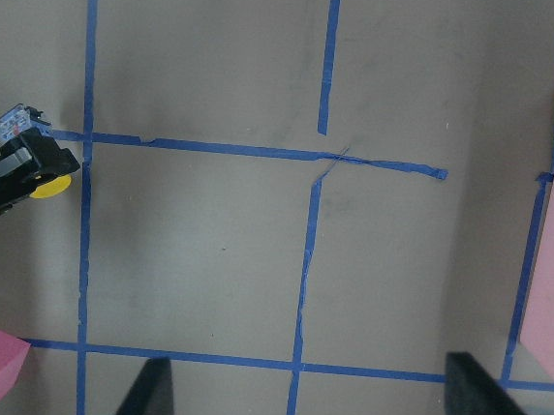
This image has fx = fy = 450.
is the camera less than 0.7 m away from the surface at column 509, row 225
Answer:
yes
Give me the depth of the surface at column 432, row 196.
Answer:
0.476 m
What's the 3D distance the surface at column 486, row 362 to the surface at column 432, row 196?
Answer:
0.200 m
If I'm looking through this camera, how far away is the surface at column 486, row 362?
Answer:
0.507 m
The surface at column 450, row 168 is how far from the camera?
Answer:
0.472 m
How far does the surface at column 376, row 395 lie from the point of view of this shot?
Answer:
0.513 m
